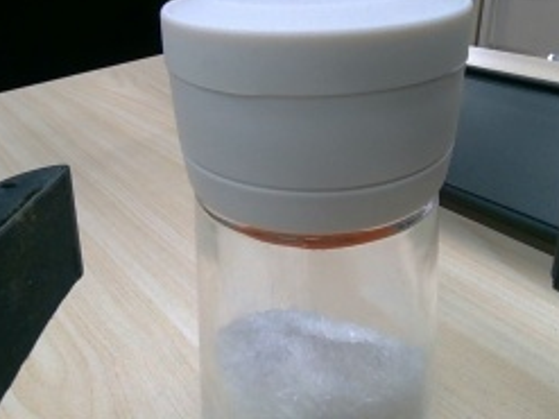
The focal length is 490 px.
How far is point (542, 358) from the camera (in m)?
0.182
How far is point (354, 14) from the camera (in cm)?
7.2
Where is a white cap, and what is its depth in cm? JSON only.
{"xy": [317, 57], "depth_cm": 6.8}
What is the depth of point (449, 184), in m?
0.279
